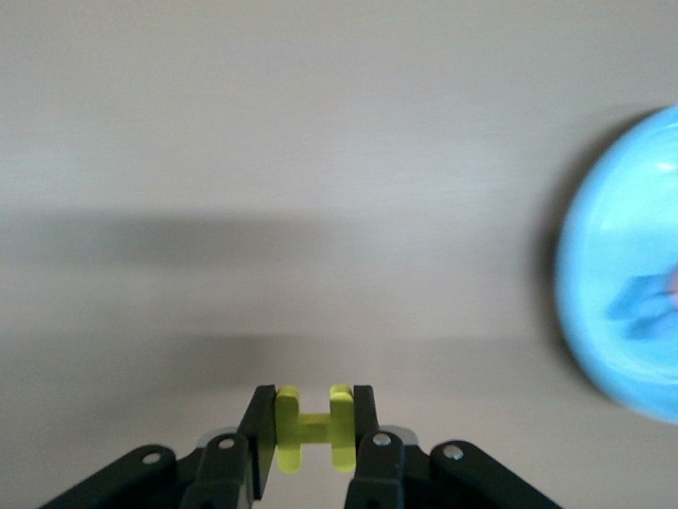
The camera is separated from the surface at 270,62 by 9.2 inches.
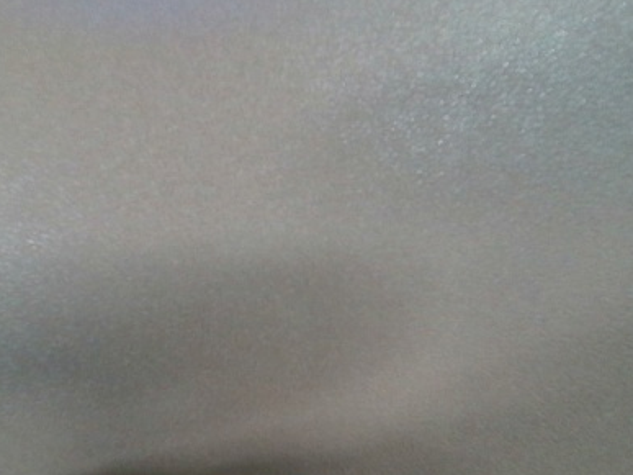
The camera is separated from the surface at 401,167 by 5.5 inches.
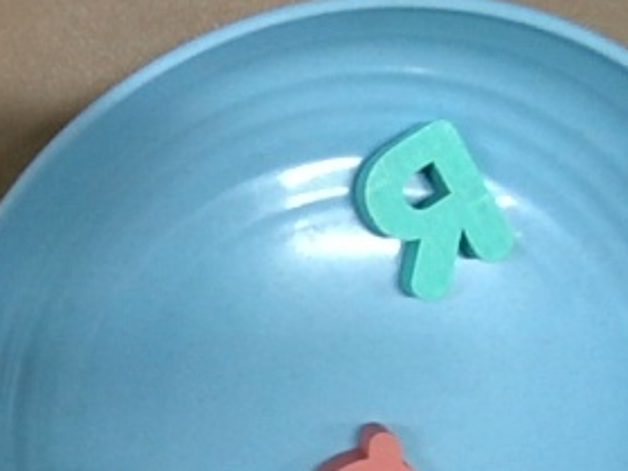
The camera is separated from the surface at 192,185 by 7.4 inches.
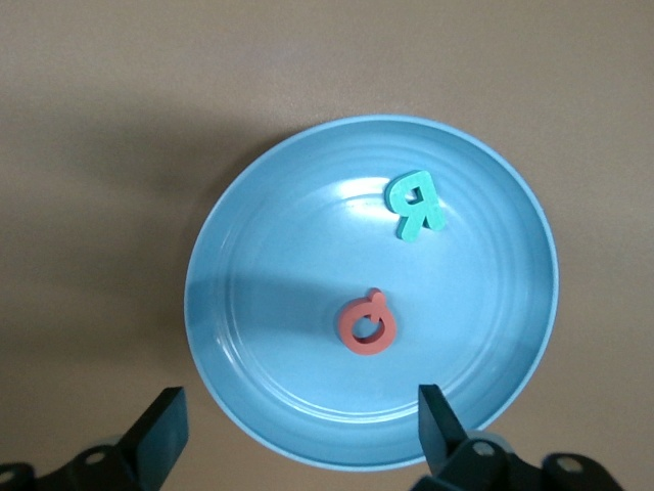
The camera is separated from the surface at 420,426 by 5.7 inches.
